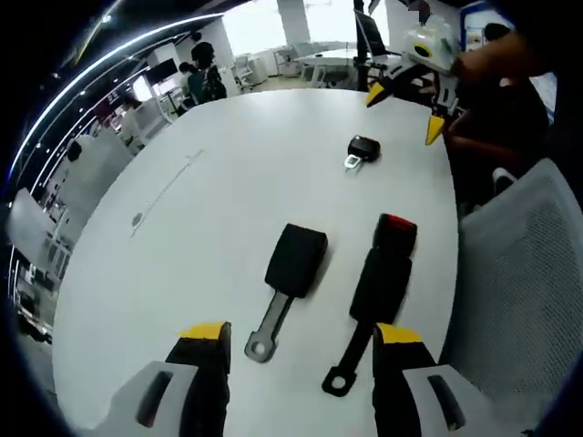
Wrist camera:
In this image, the depth of the point at (369, 140) is roughly 29 centimetres.
In this image, the depth of the point at (264, 224) is roughly 26 centimetres.
In this image, the depth of the point at (343, 234) is roughly 24 centimetres.
In this image, the depth of the point at (376, 122) is roughly 38 centimetres.
In this image, the depth of the point at (438, 329) is roughly 16 centimetres.
